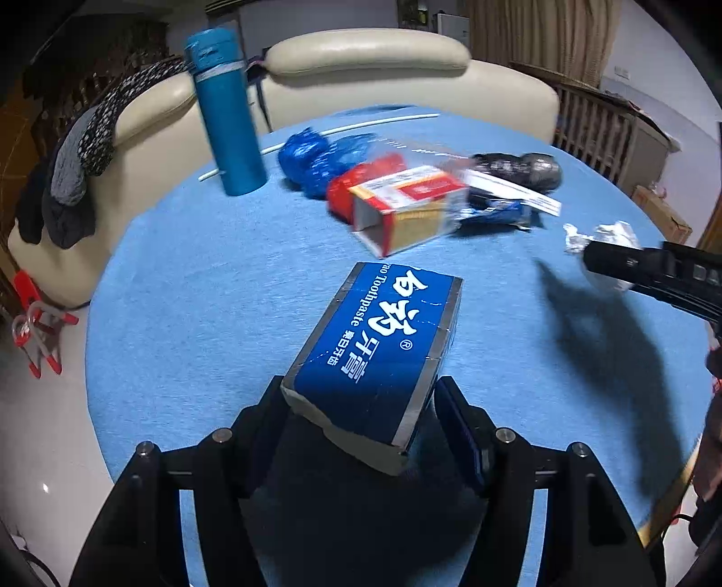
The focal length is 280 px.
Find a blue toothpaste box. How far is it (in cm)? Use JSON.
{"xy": [362, 378], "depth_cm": 9.8}
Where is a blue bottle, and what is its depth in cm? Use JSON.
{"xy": [234, 135], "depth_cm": 25.6}
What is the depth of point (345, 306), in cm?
12.2
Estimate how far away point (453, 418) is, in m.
0.09
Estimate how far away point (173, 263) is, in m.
0.23
